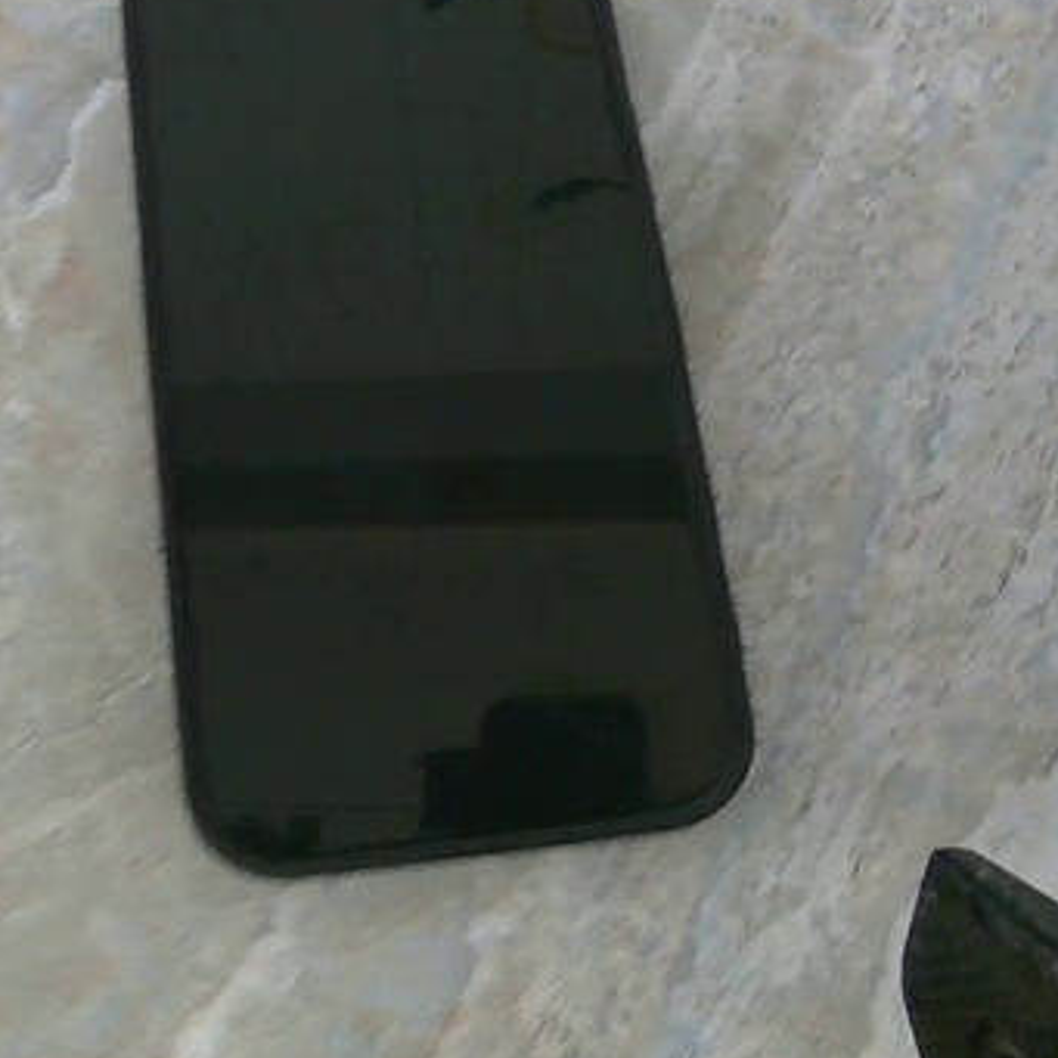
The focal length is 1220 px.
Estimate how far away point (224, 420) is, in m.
0.171
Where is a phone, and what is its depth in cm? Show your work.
Location: (454, 615)
Endpoints: (153, 396), (678, 318)
Size in pixels = √((678 - 153)² + (396 - 318)²) = 531 px
Actual size ≈ 7.5 cm
Depth = focal length · actual size / size in pixels = 1220 · 7.5 / 531 = 17.2 cm
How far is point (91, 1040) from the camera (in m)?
0.159
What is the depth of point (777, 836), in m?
0.157
